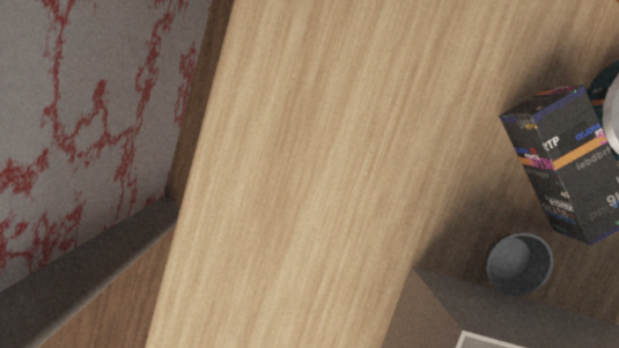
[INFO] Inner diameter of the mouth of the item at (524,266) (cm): 5.1
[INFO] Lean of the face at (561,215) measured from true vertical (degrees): 0
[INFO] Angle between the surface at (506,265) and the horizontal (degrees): 0
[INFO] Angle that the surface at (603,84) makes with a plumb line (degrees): 0
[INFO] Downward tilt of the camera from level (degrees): 83
